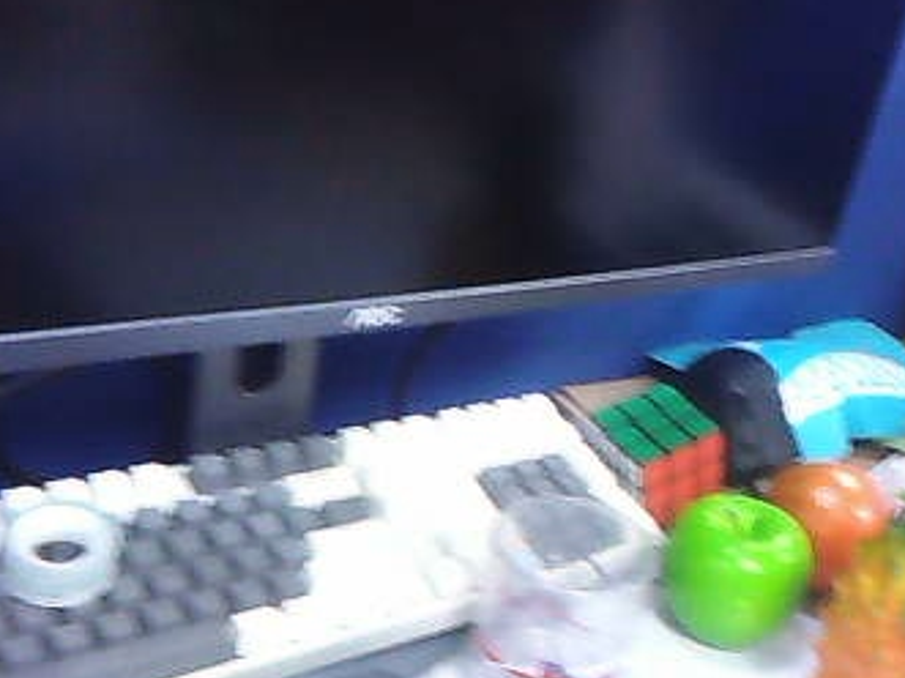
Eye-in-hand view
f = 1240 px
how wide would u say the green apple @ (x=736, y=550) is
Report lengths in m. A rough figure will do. 0.07 meters
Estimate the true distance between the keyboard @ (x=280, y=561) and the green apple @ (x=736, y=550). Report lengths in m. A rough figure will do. 0.23 meters
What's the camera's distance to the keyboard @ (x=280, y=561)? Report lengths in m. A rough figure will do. 0.59 meters
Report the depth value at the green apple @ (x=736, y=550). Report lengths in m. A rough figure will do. 0.65 meters
